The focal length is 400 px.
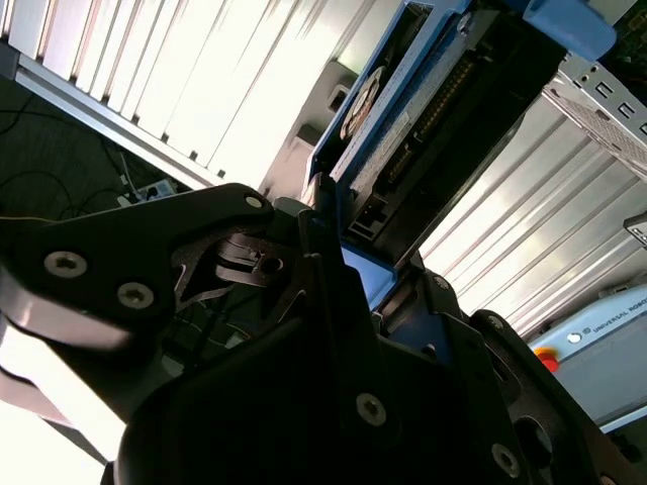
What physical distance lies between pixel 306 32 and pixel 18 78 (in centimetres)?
33.5

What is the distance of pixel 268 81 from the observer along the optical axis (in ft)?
1.42

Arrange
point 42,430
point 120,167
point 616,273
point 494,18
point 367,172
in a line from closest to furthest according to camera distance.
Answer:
point 494,18
point 367,172
point 42,430
point 616,273
point 120,167

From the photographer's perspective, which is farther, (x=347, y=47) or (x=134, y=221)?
(x=347, y=47)

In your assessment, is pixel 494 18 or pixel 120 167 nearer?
pixel 494 18

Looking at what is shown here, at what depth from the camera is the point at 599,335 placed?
527mm

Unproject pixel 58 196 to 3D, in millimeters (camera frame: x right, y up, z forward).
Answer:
(-946, 156, 1424)

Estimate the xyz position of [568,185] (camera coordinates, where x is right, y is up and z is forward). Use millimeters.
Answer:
(287, 63, 462)

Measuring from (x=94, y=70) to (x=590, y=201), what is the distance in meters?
0.59

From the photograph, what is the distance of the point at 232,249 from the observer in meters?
0.10

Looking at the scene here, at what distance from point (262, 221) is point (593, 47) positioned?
0.10m

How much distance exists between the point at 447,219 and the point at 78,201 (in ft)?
4.57

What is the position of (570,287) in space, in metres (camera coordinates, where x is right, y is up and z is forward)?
(0.333, -0.064, 0.532)

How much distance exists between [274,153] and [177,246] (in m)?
0.40

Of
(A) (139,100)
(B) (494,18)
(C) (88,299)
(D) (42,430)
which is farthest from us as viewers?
(A) (139,100)

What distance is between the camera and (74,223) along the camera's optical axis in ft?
0.25

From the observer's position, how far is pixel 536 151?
444 mm

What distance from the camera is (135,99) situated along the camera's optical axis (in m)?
0.46

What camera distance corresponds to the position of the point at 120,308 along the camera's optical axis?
0.07 metres

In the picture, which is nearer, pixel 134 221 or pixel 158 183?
pixel 134 221

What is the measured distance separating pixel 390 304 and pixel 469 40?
0.269 feet

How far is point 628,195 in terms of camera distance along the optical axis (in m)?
0.46

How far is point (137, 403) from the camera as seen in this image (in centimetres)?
6.4
